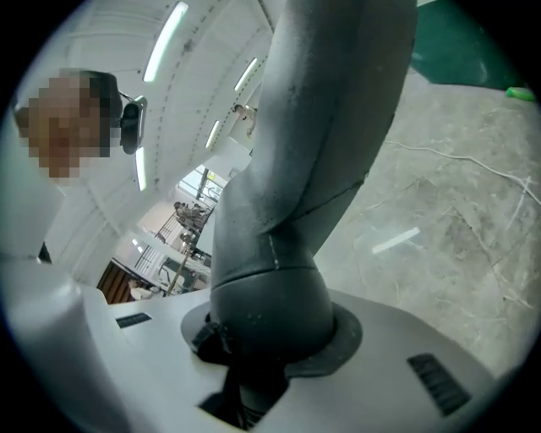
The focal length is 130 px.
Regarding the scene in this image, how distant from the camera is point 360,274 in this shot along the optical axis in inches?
15.67

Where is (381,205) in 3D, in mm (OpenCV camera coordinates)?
(464, -54, 456)

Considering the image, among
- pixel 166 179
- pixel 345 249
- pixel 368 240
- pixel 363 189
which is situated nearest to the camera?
pixel 368 240

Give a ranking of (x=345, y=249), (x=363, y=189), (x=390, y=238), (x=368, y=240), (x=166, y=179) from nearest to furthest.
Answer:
(x=390, y=238) → (x=368, y=240) → (x=345, y=249) → (x=363, y=189) → (x=166, y=179)

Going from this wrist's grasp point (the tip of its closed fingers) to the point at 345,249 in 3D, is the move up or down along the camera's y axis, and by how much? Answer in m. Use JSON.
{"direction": "down", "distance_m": 0.088}

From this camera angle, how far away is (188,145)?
3.656 m

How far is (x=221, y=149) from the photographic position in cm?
598.5

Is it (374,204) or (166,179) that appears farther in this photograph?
(166,179)

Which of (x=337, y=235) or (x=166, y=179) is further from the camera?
(x=166, y=179)

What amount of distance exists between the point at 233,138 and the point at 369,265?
23.136 feet

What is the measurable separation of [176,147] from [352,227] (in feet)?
15.579

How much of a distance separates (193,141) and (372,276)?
5.551 m

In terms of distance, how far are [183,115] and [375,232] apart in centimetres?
437.0

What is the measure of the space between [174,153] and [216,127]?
1.836 m

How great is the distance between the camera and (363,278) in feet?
1.244

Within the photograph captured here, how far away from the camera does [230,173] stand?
272.53 inches

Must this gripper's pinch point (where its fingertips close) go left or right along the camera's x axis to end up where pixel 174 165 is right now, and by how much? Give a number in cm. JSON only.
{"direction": "left", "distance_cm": 342.4}

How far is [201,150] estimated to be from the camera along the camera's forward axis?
4.816 meters

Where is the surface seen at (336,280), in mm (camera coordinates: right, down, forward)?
(256, 258, 468)

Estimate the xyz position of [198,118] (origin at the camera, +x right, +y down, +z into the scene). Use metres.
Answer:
(-2.378, -3.110, 3.087)

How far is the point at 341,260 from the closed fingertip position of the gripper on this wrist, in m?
0.508

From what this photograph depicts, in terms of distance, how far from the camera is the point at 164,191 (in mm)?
3643

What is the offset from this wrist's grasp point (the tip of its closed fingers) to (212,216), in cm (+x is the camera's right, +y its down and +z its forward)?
(-47.3, -5.9, 84.1)

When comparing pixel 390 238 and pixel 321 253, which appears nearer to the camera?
pixel 390 238

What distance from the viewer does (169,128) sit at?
227.6cm

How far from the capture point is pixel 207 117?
3482 millimetres

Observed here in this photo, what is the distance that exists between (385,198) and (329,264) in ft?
1.271
